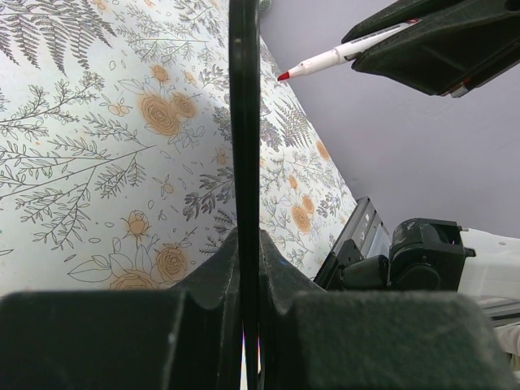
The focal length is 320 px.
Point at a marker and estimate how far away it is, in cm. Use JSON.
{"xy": [347, 52], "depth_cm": 17.4}
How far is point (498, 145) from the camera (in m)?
0.536
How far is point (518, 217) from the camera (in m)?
0.563
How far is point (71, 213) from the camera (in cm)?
19.8
